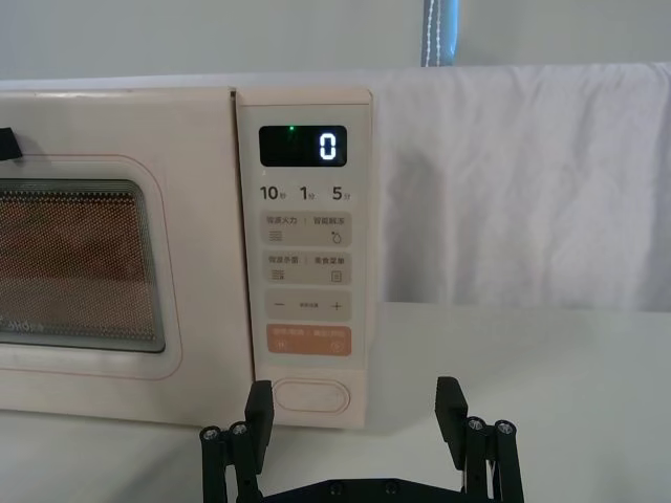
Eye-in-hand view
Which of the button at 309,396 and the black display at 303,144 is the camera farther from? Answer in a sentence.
The button lies farther out.
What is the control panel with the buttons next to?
The control panel is next to the microwave's door, on its right.
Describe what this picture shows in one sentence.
A black two-fingered gripper is in front of a pale pink microwave with a control panel, which sits on a white surface with a white cloth behind it.
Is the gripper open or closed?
It is open.
